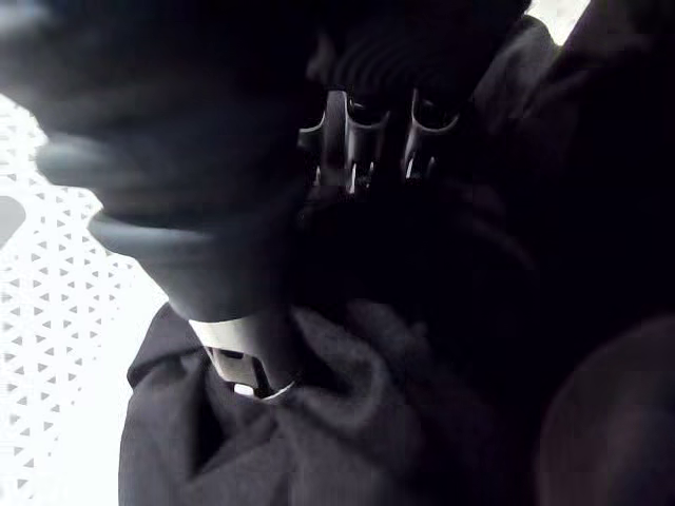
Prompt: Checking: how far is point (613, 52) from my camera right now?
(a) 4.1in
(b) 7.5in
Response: a

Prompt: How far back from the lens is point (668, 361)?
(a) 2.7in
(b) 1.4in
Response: a

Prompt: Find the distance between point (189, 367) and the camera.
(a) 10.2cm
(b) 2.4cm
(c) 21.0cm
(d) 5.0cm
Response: a

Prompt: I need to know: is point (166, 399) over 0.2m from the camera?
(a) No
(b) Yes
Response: a

